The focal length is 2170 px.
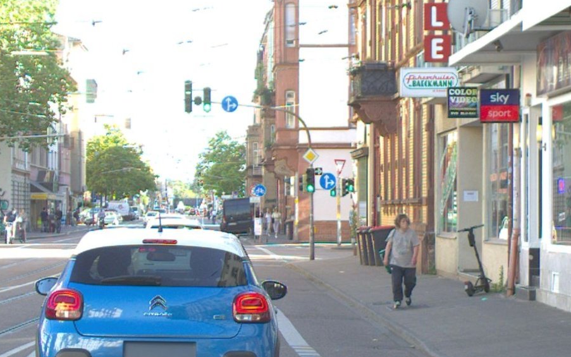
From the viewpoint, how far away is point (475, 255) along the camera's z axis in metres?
45.6

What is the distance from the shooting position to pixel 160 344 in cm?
1429

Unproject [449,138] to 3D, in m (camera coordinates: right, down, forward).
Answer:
(3.80, -0.91, 50.38)

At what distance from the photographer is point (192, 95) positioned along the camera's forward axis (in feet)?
243

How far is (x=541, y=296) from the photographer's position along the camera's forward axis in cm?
3442

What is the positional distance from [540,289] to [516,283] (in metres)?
4.28

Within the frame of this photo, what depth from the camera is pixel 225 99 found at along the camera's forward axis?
73664 mm

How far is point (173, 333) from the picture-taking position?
14.3 metres

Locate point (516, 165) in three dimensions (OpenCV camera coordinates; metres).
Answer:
(4.18, -0.24, 39.39)

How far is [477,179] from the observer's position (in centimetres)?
4538

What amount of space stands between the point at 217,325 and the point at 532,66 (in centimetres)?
2263

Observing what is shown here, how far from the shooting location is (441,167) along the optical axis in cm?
5253

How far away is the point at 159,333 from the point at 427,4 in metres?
40.9

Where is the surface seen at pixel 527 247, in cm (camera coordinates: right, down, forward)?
(422, 120, 3792)

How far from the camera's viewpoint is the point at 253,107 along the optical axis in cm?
7395
